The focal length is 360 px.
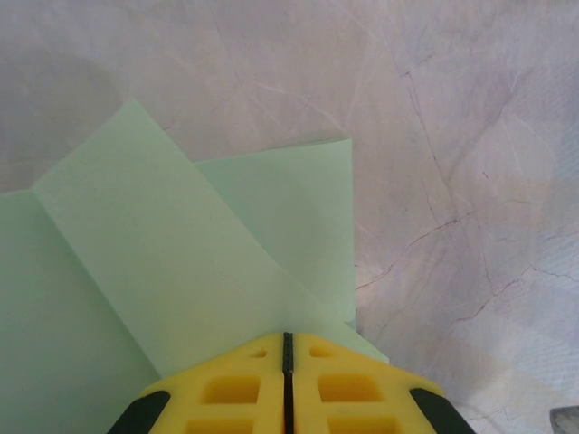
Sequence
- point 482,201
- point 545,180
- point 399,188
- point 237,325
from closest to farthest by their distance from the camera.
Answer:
1. point 237,325
2. point 399,188
3. point 482,201
4. point 545,180

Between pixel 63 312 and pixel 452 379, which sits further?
pixel 452 379

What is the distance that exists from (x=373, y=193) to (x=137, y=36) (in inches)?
2.73

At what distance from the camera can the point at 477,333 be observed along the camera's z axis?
15.9 cm

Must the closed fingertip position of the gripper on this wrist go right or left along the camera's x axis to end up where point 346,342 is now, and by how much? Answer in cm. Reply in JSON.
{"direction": "right", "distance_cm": 1.8}

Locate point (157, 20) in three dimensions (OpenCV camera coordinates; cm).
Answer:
(-2.2, -3.5, 6.1)

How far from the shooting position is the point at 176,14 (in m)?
0.06

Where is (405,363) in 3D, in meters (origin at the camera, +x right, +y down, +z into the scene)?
(0.045, 0.054, 0.130)

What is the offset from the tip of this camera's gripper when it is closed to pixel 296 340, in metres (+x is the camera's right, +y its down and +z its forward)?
(0.002, -0.007, -0.010)

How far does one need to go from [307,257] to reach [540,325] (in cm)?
18.9

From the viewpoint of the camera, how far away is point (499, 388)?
0.19 meters

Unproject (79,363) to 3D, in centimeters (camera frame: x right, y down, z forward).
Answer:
(-3.8, 2.7, 6.6)

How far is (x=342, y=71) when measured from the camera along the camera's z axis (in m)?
0.09

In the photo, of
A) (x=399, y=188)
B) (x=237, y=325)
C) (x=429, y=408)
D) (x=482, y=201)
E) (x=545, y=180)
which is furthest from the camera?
(x=545, y=180)

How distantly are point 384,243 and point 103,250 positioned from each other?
0.08 m

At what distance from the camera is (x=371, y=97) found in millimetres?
93

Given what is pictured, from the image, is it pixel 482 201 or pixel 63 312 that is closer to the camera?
pixel 63 312

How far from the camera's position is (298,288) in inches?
3.60

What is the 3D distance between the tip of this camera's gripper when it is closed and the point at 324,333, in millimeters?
13

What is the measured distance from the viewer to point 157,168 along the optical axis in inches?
2.62

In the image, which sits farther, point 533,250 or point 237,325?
point 533,250

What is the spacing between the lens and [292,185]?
0.279 ft

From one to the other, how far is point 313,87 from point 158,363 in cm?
7.0

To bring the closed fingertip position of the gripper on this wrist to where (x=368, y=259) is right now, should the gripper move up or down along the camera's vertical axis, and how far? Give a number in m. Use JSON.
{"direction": "up", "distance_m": 0.023}

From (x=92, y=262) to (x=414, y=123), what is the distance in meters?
0.09

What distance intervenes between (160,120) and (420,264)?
3.79 inches

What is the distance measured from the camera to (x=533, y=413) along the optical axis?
0.23m
